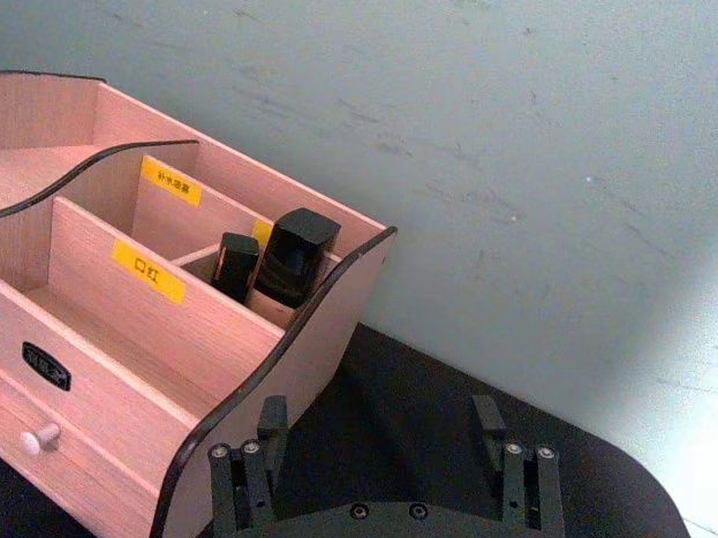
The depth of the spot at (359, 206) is 0.42 metres.
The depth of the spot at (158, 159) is 0.31 metres.
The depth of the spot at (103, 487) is 0.22 metres.
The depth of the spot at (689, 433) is 0.41 metres.
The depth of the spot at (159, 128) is 0.35 metres.
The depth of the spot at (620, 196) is 0.35 metres.
